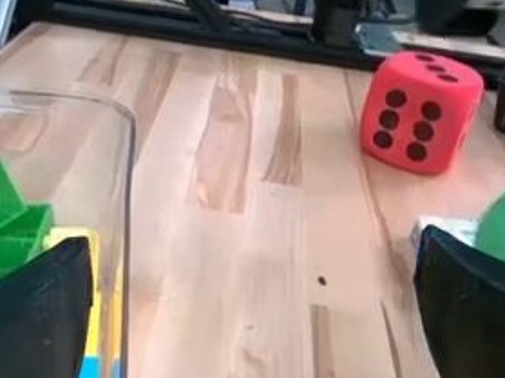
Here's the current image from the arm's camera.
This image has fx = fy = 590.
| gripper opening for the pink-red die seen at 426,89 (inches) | 3.3 |
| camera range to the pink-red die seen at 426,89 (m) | 0.461 |
